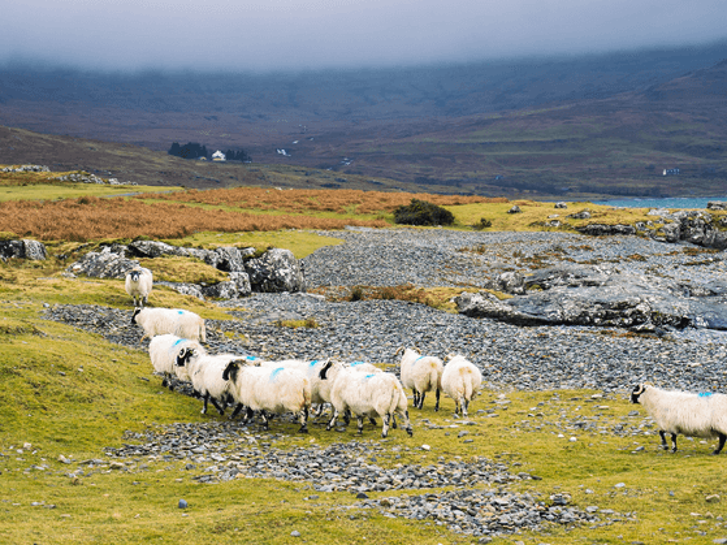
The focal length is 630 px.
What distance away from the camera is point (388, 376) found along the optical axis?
17.3 meters

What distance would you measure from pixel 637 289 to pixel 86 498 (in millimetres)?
34326

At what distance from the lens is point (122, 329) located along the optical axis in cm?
2685

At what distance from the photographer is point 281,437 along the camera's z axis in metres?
17.0

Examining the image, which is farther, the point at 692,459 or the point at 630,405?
the point at 630,405

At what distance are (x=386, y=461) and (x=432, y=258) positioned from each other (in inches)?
1808

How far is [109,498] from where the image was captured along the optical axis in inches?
488

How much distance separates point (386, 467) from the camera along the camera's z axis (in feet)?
47.9

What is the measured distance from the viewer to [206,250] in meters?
44.2

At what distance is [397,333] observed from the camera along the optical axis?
105 feet

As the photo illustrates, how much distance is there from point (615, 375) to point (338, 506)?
16.6 meters

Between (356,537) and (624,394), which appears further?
(624,394)

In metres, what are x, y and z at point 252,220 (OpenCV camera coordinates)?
(-11.80, -5.53, 67.18)

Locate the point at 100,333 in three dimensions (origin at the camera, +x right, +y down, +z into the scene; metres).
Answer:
(-10.88, 2.54, 26.01)

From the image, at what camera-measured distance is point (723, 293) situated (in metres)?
43.6

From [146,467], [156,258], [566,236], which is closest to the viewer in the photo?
[146,467]

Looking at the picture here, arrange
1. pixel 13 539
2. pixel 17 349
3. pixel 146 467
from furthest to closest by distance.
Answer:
pixel 17 349 > pixel 146 467 > pixel 13 539

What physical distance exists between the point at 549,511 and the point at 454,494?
6.30 ft

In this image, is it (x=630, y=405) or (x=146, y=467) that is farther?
(x=630, y=405)

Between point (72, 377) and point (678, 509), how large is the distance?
16.1 m

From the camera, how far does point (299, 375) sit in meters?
17.5

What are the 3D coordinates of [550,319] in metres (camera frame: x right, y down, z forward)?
(10.71, 2.69, 35.71)

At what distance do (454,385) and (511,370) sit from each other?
739 cm
